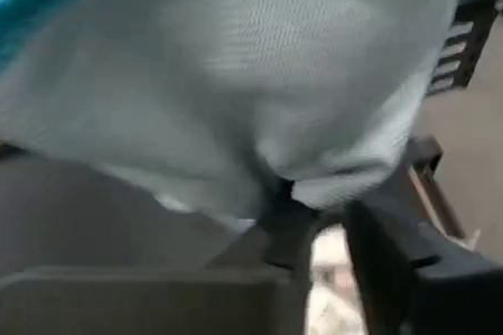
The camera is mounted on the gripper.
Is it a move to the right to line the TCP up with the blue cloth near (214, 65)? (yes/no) No.
